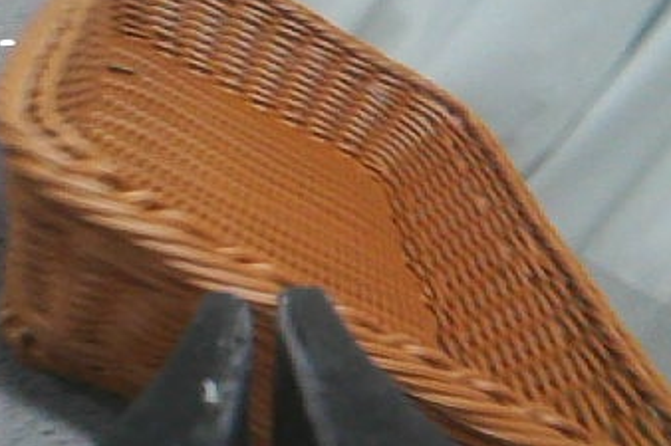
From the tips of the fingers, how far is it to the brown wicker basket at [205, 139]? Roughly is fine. 0.34 metres
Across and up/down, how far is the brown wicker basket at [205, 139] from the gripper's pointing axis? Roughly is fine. left by 0.02 metres and down by 0.09 metres
